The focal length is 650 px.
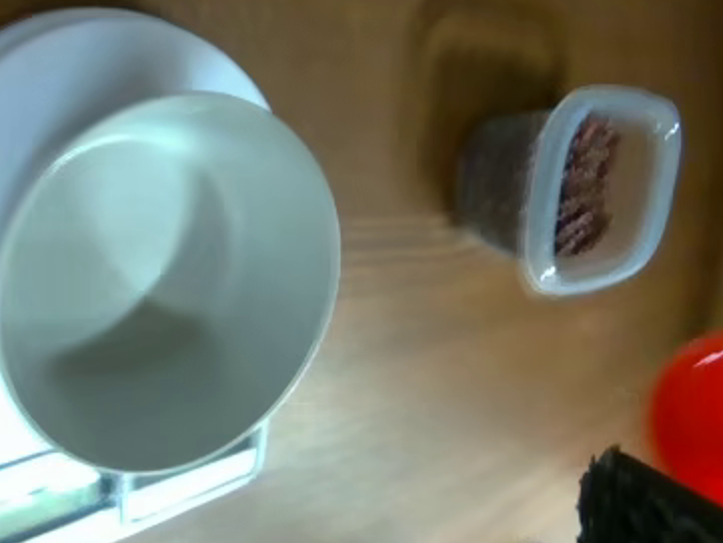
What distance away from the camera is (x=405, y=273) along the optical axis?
40.5cm

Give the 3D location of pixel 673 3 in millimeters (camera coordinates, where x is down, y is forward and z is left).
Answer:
(-227, 570, -262)

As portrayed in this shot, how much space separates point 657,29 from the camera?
1.843ft

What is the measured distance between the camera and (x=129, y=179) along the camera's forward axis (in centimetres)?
21.7

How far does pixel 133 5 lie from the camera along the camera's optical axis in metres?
0.244

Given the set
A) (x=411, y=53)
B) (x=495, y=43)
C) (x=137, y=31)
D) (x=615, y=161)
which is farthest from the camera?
(x=615, y=161)

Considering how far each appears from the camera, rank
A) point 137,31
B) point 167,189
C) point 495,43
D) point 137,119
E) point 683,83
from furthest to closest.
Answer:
1. point 683,83
2. point 495,43
3. point 167,189
4. point 137,31
5. point 137,119

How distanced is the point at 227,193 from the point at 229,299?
43mm

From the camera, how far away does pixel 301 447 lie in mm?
377

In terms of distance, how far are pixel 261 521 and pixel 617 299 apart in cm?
41.5

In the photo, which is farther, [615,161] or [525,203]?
[615,161]

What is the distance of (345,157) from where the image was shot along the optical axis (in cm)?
34.5

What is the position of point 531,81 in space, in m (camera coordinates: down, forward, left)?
(-0.129, 0.451, -0.114)

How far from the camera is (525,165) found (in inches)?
14.55

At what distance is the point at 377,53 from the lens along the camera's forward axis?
0.343 m

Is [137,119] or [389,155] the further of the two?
[389,155]

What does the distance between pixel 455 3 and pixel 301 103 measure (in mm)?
127

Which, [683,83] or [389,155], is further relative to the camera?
[683,83]

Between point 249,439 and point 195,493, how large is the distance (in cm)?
3.6

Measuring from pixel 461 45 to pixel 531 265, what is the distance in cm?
13.7

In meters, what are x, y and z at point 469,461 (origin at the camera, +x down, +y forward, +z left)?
(0.147, 0.518, -0.082)

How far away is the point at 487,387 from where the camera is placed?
510 mm

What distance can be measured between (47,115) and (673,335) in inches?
29.15
